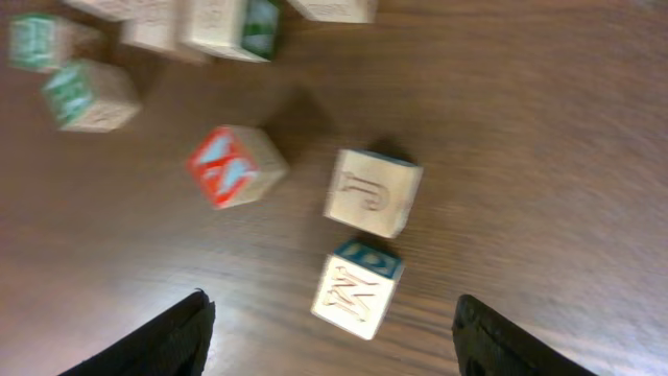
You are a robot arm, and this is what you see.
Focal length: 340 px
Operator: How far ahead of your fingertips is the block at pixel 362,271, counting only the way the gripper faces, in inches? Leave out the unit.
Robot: 1.9
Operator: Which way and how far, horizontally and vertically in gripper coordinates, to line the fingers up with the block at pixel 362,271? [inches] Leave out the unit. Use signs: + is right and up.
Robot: (0.5, -0.9)
